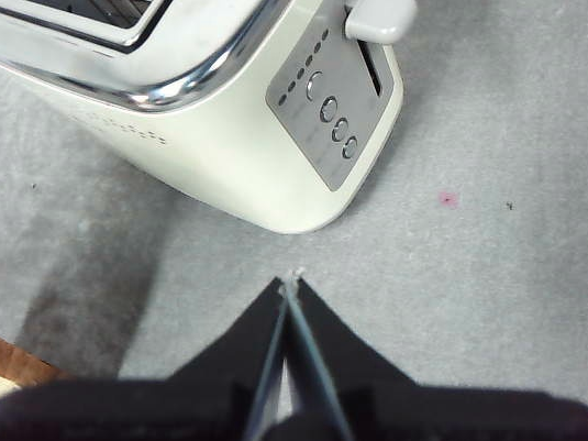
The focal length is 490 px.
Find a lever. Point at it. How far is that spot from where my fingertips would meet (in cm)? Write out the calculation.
Where the fingertips would meet: pixel (296, 286), depth ≈ 13.4 cm
Lever: pixel (381, 17), depth ≈ 22.8 cm
Forward = object depth - fingertip depth = 22.8 - 13.4 = 9.4 cm
Right of the fingertips ≈ 3.9 cm
Down from the fingertips ≈ -10.6 cm
Straight-line distance = √(forward² + right² + down²) = √(9.4² + 3.9² + (-10.6)²) = 14.7 cm
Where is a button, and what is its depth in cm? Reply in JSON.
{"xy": [328, 110], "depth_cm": 25.8}
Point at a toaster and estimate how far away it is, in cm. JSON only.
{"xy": [225, 55], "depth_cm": 19.7}
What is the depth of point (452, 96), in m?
0.355
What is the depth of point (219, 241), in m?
0.377
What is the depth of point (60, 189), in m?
0.459
